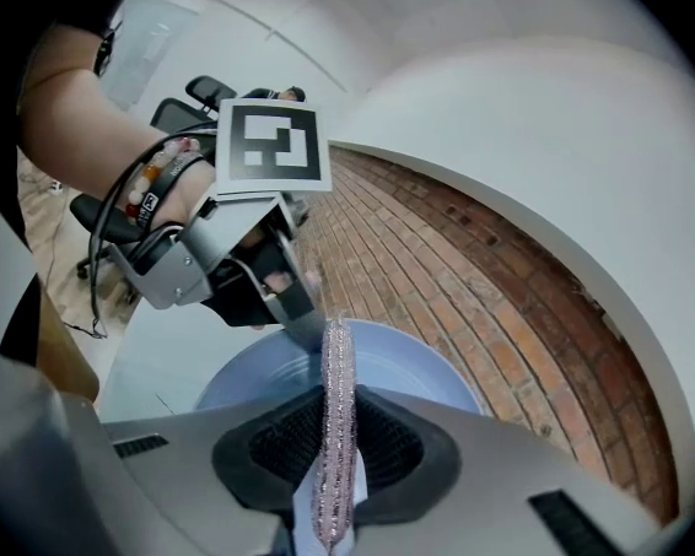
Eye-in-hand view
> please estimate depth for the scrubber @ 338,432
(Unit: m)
approx. 0.083 m
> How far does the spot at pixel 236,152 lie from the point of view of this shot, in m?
approx. 0.078 m
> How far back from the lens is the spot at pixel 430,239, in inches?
approx. 23.8 in
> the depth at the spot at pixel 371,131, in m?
approx. 1.052 m
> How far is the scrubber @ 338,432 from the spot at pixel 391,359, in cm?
approx. 9.4 cm
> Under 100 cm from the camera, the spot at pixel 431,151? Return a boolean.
true
